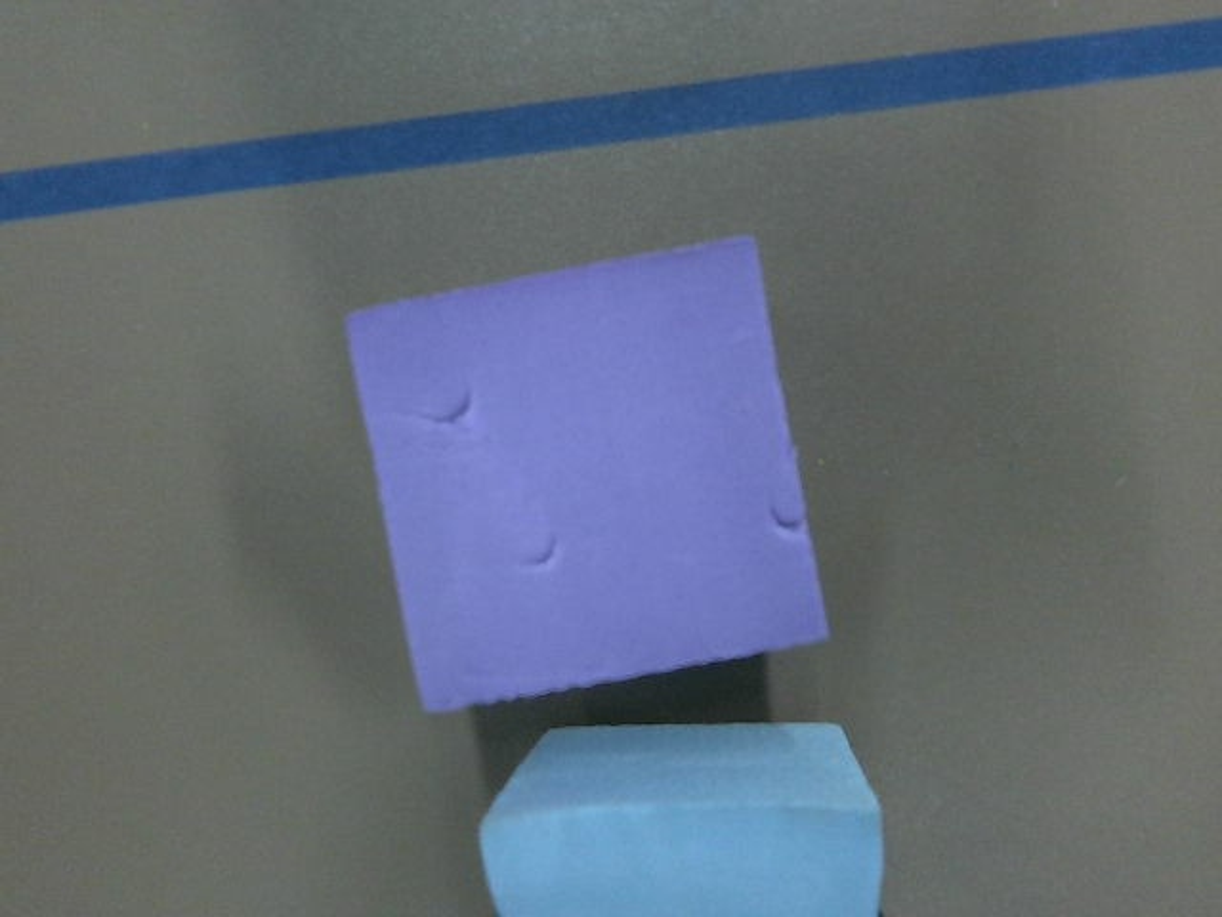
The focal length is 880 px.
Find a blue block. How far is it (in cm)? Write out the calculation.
Pixel: (684, 822)
Endpoints: (484, 819), (883, 819)
Size in pixels = 883 - 484 = 399 px
Actual size ≈ 6.0 cm
Depth = focal length × actual size / size in pixels = 880 × 6.0 / 399 = 13.2 cm
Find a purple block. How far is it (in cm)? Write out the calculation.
Pixel: (583, 469)
Endpoints: (384, 514), (791, 437)
Size in pixels = √((791 - 384)² + (514 - 437)²) = 414 px
Actual size ≈ 6.1 cm
Depth = focal length × actual size / size in pixels = 880 × 6.1 / 414 = 13.0 cm
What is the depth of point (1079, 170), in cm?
18.5
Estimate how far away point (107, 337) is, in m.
0.19
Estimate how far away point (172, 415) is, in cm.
19.1
